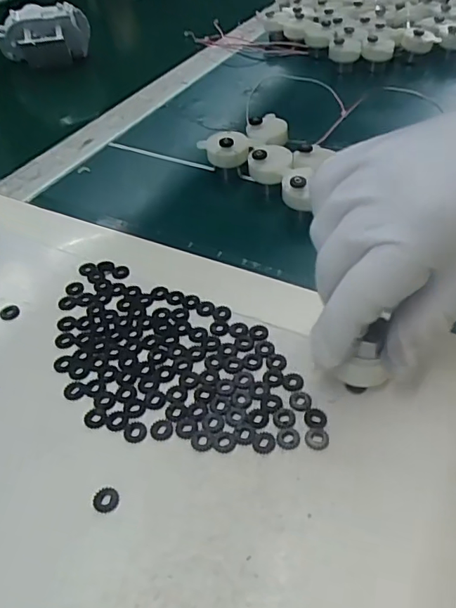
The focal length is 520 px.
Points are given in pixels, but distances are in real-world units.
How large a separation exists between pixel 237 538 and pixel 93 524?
6.1 centimetres

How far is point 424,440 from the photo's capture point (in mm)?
234

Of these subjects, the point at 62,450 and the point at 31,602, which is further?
the point at 62,450

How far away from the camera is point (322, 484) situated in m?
0.220

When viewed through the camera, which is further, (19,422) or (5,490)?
(19,422)

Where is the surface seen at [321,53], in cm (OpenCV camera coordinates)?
(9.9, -26.4, 53.8)

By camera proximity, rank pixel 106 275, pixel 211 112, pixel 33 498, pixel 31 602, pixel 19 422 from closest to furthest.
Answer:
pixel 31 602, pixel 33 498, pixel 19 422, pixel 106 275, pixel 211 112

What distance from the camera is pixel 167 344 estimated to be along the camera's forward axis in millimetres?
283

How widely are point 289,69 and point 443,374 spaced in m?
0.412

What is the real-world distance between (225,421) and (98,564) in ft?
0.261

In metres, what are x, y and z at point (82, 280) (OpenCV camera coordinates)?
(-0.090, -0.014, 0.324)

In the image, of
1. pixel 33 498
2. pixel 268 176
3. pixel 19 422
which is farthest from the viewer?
pixel 268 176

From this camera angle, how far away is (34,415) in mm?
257

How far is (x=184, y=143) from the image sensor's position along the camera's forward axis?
43.7cm

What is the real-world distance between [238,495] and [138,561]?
0.047m

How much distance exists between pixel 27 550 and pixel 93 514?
2.8 centimetres

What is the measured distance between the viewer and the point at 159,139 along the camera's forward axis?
439mm

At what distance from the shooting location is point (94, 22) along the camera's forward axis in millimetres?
1324

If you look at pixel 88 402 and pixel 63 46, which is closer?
pixel 88 402

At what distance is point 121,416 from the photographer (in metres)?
0.252

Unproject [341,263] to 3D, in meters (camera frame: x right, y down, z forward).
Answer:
(0.049, -0.017, 0.223)

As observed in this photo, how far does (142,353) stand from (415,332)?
14.0cm

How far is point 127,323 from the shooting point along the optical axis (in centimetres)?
29.6
